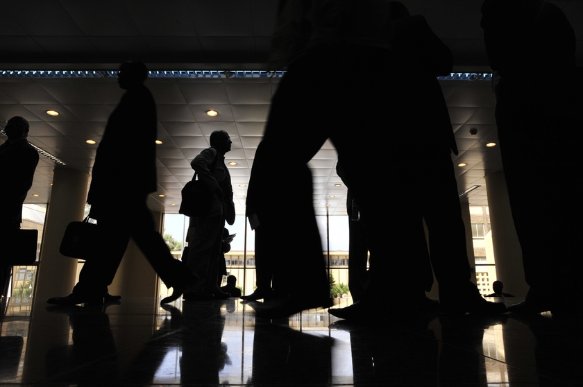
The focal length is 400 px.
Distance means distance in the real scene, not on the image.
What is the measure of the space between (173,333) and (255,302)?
1861 millimetres

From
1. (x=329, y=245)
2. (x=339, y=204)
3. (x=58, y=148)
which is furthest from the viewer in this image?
(x=329, y=245)

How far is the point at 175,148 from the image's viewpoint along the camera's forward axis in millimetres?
8784

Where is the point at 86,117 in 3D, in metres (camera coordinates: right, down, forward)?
(-3.66, -1.36, 7.19)

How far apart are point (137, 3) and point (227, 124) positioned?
128 inches

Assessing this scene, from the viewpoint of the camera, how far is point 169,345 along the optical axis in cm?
79

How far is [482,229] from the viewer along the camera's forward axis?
50.1 ft

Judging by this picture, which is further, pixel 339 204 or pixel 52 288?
pixel 339 204

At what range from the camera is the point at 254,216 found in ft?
8.66

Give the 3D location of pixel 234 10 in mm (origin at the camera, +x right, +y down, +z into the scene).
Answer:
(-644, -2058, 4547)

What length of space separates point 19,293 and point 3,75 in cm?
959

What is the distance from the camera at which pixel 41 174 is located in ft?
34.9

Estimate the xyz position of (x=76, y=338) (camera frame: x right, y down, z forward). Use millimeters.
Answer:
(-478, 322, 895)

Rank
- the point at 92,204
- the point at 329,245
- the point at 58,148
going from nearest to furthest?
the point at 92,204
the point at 58,148
the point at 329,245

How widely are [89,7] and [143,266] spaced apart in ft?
37.2

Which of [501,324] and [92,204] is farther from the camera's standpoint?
[92,204]

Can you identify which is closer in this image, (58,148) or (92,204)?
(92,204)

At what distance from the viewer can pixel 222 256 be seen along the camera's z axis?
15.6ft

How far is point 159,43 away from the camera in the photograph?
513 centimetres

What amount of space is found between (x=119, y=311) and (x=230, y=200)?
6.19 feet

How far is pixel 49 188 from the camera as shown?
12.3 meters

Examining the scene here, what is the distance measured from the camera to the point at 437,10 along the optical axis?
4.58m

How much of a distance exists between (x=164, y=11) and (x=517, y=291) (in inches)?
376
